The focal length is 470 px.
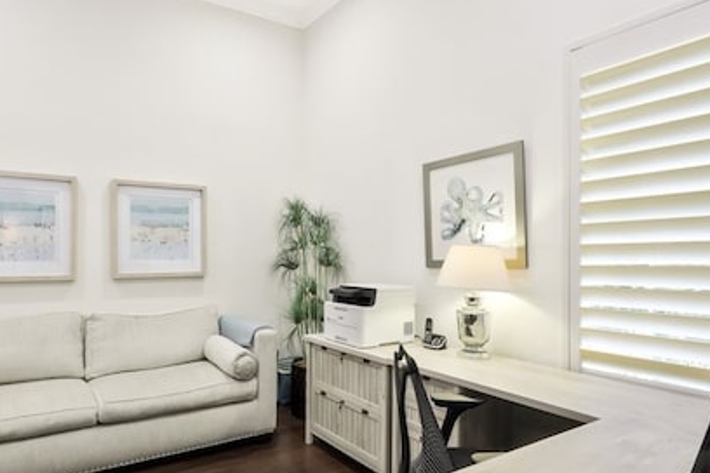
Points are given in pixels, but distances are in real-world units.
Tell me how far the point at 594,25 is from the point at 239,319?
2.76m

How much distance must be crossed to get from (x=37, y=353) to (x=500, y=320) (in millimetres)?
2792

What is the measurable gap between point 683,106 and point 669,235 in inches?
20.0

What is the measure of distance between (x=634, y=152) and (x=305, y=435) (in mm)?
2521

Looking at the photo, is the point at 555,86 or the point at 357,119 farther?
the point at 357,119

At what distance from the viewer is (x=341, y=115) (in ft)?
13.1

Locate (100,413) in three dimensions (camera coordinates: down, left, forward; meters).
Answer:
(0.99, 1.43, 2.42)

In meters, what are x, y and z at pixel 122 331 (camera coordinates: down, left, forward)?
(0.65, 1.60, 3.03)

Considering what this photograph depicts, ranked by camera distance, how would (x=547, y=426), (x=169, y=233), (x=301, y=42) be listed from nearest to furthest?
(x=547, y=426)
(x=169, y=233)
(x=301, y=42)

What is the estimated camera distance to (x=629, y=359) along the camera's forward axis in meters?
2.22

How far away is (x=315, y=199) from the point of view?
13.9ft

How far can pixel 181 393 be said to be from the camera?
2.71 meters

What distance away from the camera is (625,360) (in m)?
2.23

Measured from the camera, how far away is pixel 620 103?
232 cm

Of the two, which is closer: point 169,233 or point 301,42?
point 169,233

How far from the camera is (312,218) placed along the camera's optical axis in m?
4.09

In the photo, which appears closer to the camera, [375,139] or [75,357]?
[75,357]

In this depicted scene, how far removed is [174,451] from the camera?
2.68m

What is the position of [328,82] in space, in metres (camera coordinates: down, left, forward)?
(-1.31, 0.26, 4.15)

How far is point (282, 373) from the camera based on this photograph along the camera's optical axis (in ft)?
12.8

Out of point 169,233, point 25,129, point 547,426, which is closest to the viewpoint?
point 547,426

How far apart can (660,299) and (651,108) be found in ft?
2.61

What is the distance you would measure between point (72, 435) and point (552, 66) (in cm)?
316
